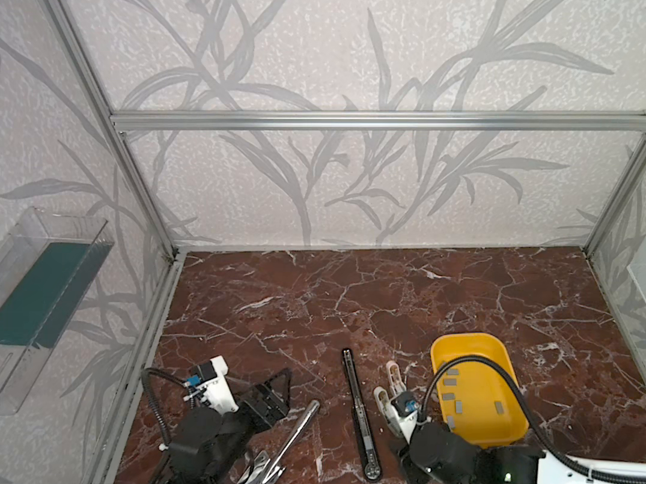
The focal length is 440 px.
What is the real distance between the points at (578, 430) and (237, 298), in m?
0.84
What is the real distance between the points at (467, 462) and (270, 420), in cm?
30.2
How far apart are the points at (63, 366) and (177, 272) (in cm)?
41.0
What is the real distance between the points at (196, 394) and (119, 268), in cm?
53.8
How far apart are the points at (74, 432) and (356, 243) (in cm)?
79.6
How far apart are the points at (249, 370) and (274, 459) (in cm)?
21.3
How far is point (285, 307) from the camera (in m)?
1.11
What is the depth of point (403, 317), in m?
1.10
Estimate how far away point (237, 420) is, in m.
0.68
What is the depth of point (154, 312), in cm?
115.2
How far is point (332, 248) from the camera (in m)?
1.26
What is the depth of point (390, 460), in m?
0.88
